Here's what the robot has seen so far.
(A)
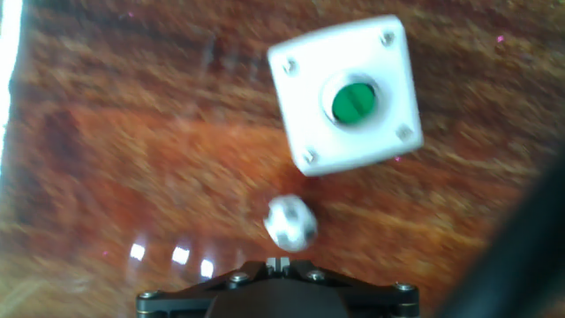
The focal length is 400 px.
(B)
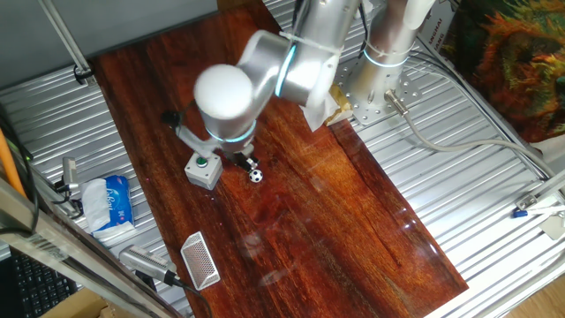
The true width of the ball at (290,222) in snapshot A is 4.3 cm.
